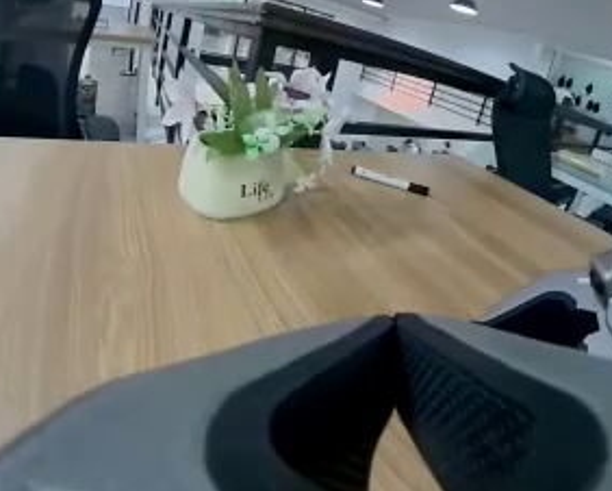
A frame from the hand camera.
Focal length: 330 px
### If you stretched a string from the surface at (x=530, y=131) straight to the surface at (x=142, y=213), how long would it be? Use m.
About 1.175 m.

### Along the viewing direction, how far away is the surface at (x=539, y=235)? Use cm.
Roughly 48.6 cm.

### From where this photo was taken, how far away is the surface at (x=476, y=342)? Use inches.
About 3.3 in from the camera.

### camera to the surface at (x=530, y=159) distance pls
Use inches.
The depth is 37.3 in.

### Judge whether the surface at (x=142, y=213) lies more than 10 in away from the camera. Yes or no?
Yes.

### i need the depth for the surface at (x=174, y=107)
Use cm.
Close to 31.4 cm.

